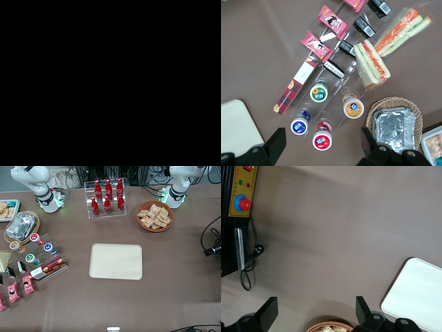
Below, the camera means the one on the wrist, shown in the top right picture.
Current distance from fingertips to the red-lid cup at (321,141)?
25.1 cm

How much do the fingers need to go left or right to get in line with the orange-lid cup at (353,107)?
right: 6.3 cm

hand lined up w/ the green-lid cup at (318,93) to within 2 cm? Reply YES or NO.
NO

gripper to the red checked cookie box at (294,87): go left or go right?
left

